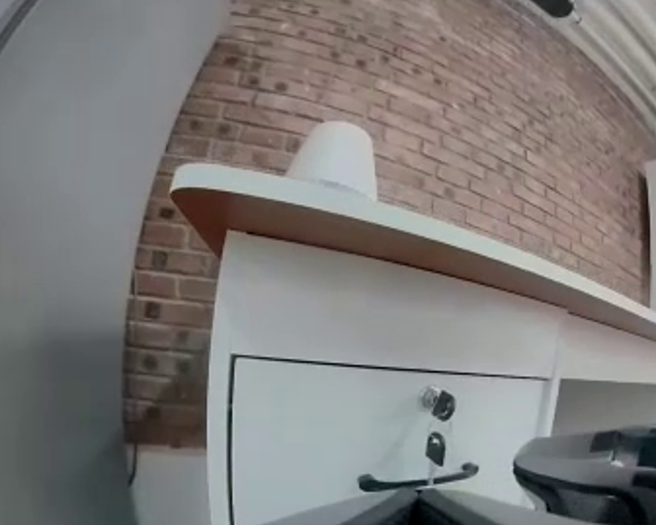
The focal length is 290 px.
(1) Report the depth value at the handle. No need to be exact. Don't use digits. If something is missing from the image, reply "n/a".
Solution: Nineteen centimetres
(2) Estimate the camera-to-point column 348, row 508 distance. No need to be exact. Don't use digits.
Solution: Seven centimetres
